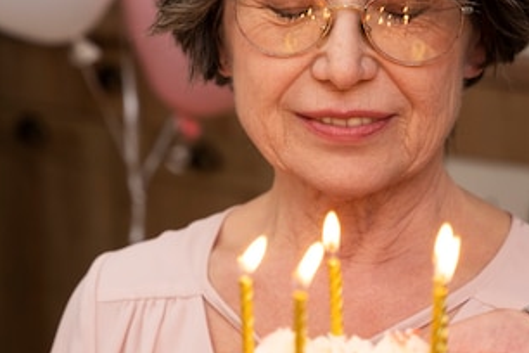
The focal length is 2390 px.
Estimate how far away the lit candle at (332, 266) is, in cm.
112.2
